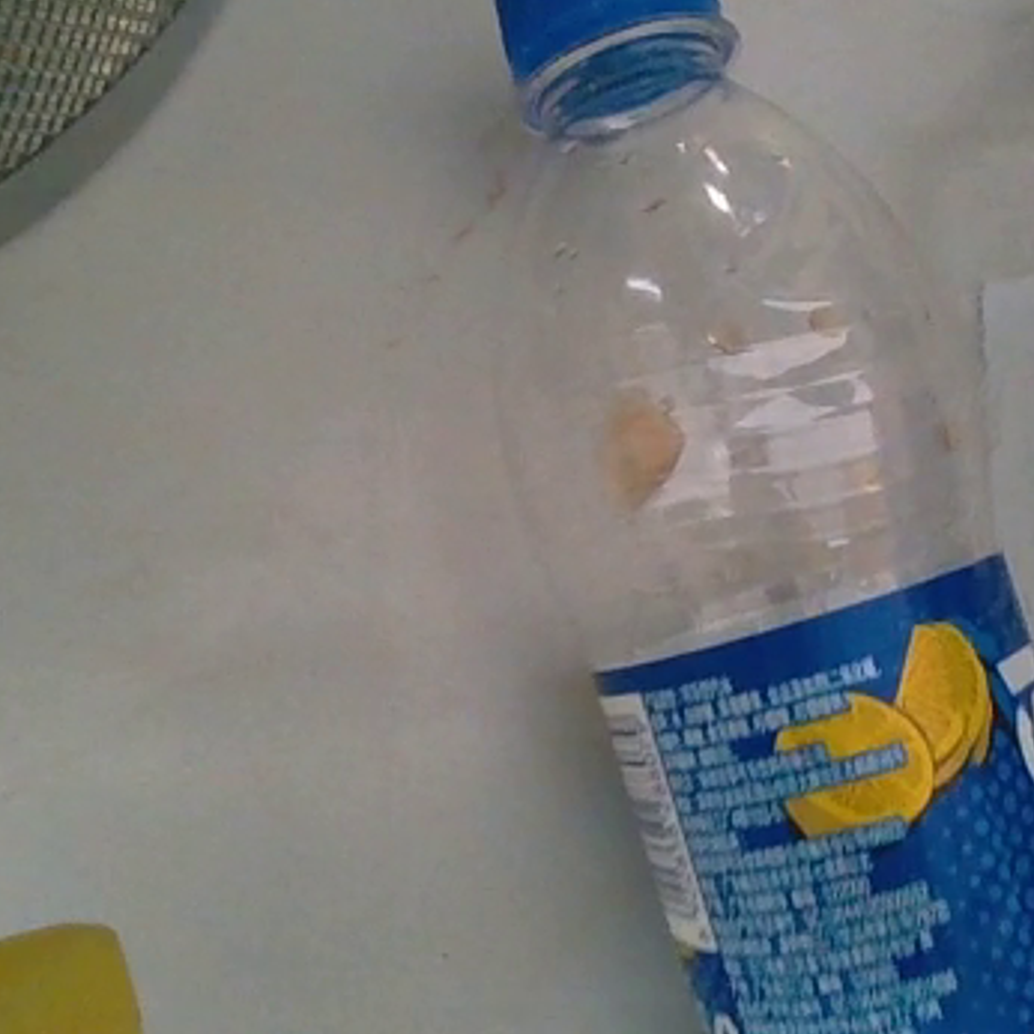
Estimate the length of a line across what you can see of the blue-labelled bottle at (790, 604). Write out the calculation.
Real size ≈ 5.2 cm
Edges: (592, 655), (994, 552)
Apparent size = √((994 - 592)² + (655 - 552)²) = 415 px
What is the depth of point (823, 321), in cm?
15.6
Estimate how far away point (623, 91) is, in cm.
16.0
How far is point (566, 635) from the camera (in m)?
0.185
